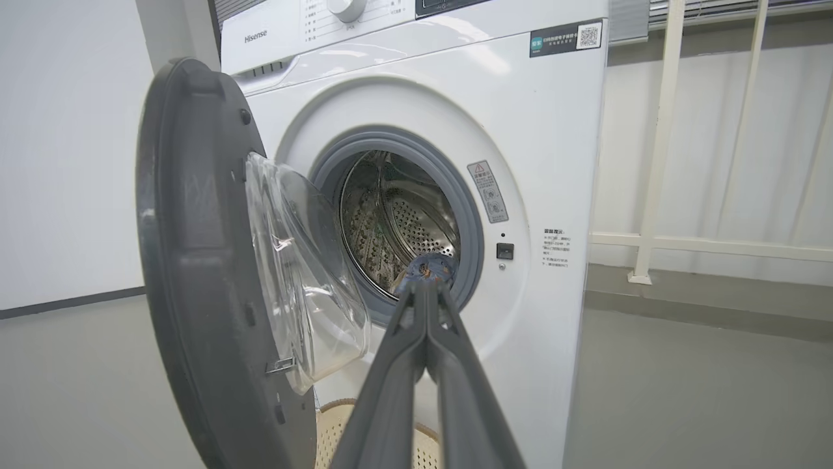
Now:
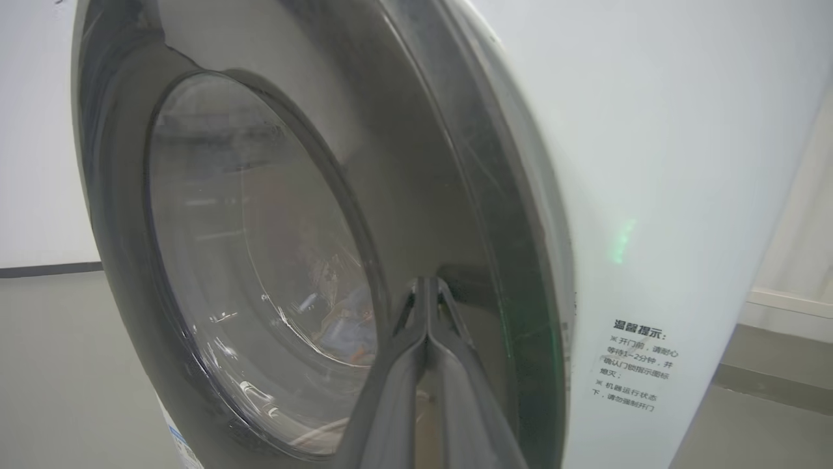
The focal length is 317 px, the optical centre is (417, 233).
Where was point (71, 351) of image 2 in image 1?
hidden
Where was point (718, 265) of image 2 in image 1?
[574, 205]
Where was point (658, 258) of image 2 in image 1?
[555, 206]
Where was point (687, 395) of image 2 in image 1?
[574, 253]
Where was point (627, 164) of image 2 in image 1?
[541, 176]
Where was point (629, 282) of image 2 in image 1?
[548, 215]
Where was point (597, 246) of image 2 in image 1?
[536, 204]
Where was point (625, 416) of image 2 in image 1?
[556, 267]
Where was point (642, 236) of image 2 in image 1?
[549, 199]
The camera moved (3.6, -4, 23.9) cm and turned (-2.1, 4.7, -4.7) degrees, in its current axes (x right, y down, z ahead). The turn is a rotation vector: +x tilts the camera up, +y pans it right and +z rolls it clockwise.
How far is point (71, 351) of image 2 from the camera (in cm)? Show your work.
Same point in image 1: hidden, so can't triangulate
Depth by eye ≈ 82.2 cm
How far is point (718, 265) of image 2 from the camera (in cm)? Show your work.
Same point in image 1: (574, 205)
Lens distortion: too large to triangulate
Depth by eye ≈ 10.5 cm
